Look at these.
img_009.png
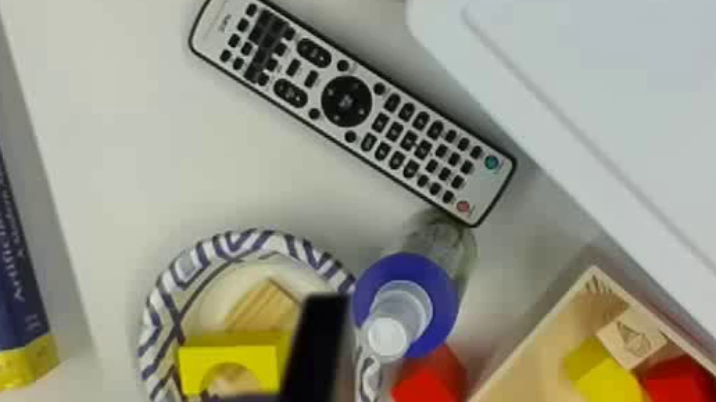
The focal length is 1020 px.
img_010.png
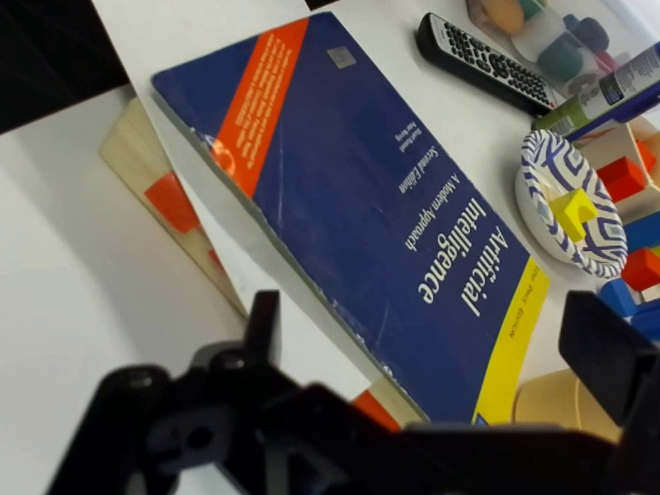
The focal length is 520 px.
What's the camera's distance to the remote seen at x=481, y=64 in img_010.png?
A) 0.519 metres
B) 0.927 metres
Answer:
A) 0.519 metres
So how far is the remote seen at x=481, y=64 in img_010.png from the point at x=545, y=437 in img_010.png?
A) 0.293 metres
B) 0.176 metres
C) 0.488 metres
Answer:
C) 0.488 metres
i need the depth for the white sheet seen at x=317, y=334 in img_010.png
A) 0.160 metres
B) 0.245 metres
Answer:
B) 0.245 metres
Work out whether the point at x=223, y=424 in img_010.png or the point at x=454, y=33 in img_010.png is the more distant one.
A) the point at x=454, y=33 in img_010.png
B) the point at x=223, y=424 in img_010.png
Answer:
A) the point at x=454, y=33 in img_010.png
